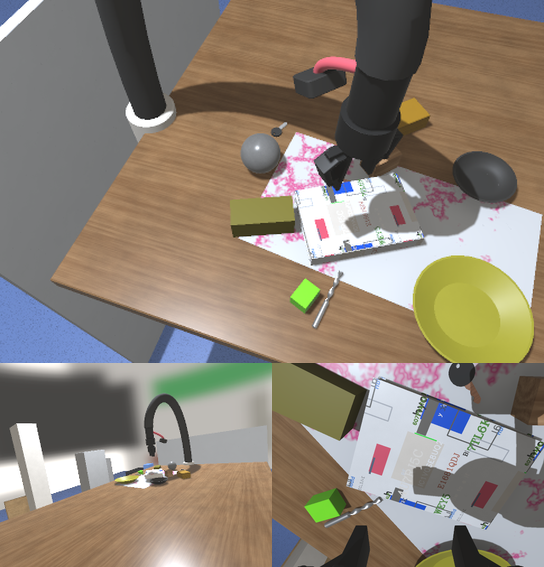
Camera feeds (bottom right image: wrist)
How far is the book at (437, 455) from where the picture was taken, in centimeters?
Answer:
20.5
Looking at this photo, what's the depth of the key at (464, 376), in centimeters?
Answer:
19.3
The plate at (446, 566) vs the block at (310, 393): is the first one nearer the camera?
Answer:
no
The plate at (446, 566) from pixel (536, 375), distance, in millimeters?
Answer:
272
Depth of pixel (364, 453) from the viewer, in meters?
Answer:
0.209
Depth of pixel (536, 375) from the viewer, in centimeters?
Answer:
19.1
